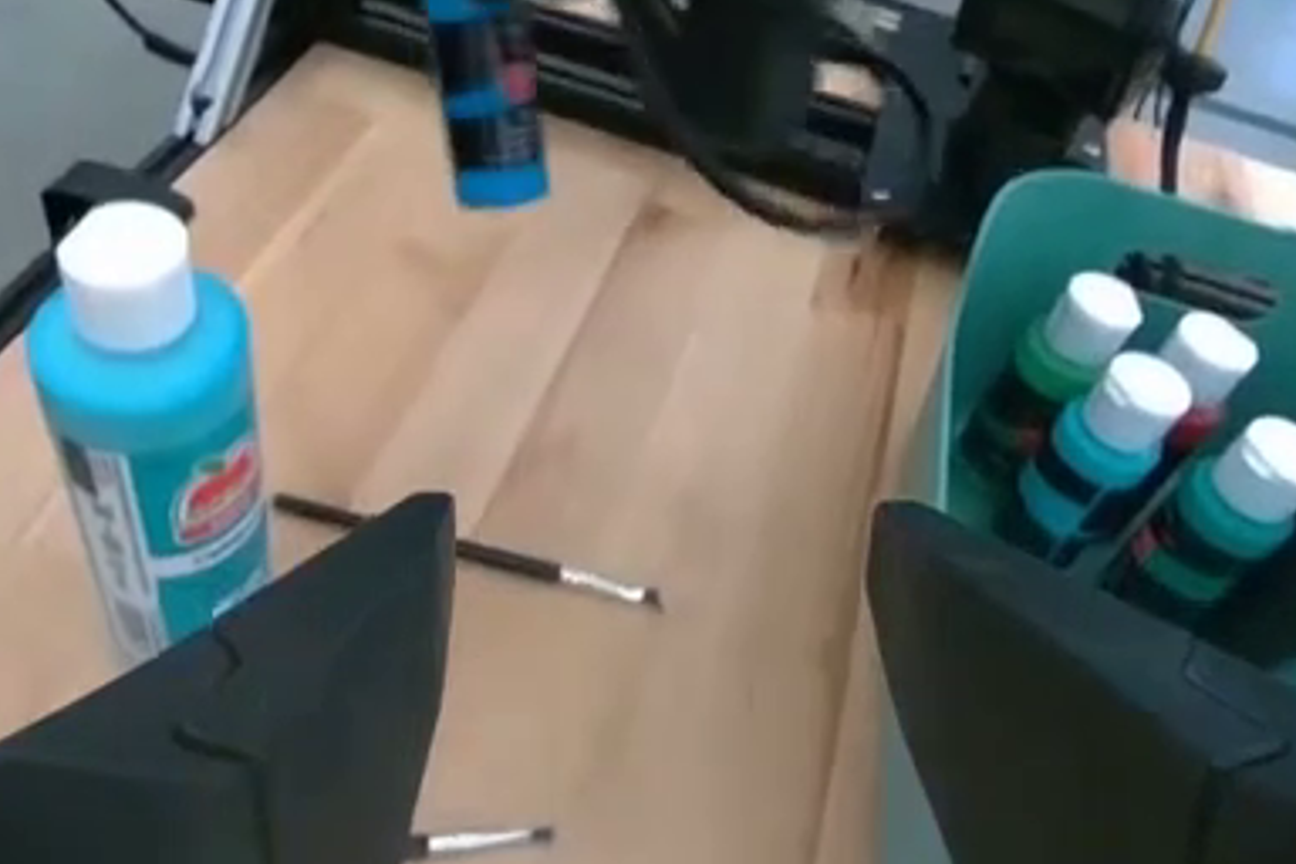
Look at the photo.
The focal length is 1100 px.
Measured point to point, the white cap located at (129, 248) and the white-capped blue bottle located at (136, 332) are 2 centimeters apart.
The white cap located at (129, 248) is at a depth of 24 centimeters.
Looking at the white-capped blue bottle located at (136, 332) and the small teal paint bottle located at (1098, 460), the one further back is the small teal paint bottle.
